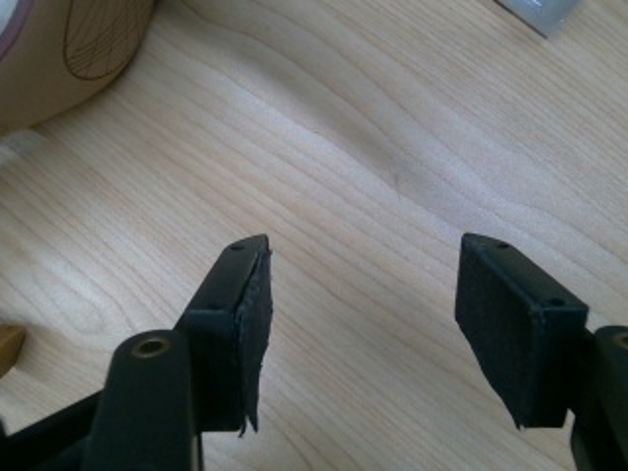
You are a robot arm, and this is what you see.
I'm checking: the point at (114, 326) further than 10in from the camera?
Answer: no
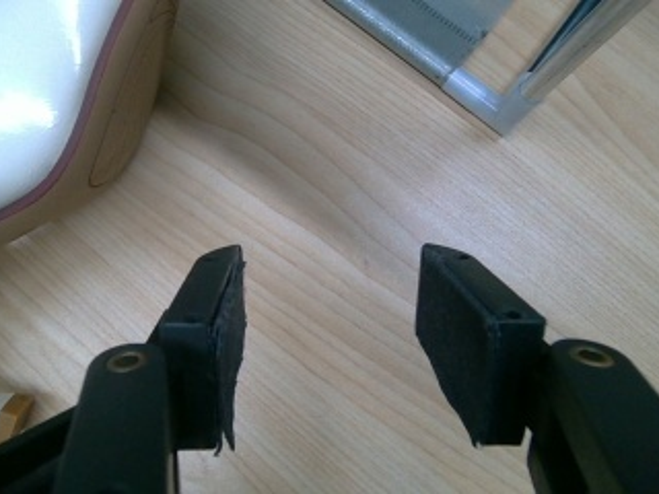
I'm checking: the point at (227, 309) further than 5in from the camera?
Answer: no
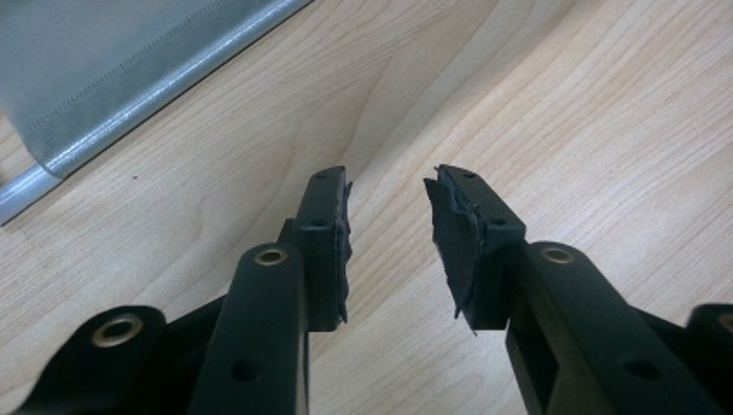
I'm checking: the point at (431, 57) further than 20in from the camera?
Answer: no
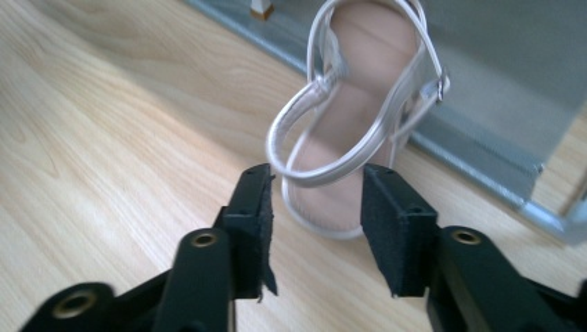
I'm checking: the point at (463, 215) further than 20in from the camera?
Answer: no
